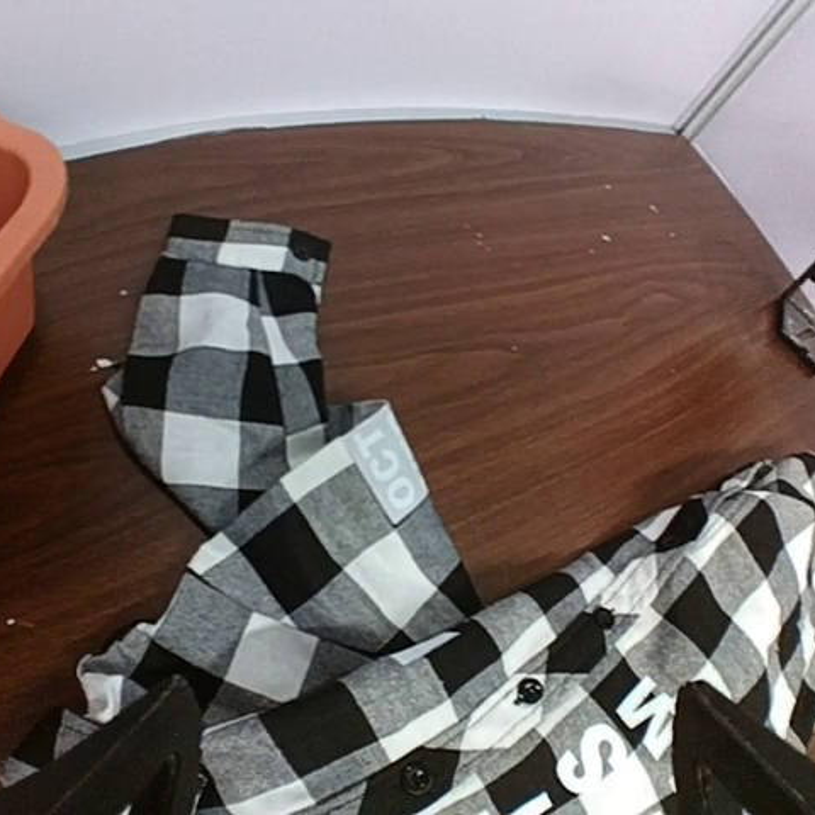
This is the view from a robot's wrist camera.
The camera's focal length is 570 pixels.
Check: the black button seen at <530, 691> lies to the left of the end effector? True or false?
false
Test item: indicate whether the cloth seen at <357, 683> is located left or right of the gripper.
left
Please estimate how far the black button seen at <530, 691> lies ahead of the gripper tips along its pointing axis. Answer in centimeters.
10.5 cm
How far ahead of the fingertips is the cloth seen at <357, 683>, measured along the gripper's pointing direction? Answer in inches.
3.3 in
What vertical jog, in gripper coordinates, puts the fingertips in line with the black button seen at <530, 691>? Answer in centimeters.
12.2 cm down
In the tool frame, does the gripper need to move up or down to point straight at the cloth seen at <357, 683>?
down
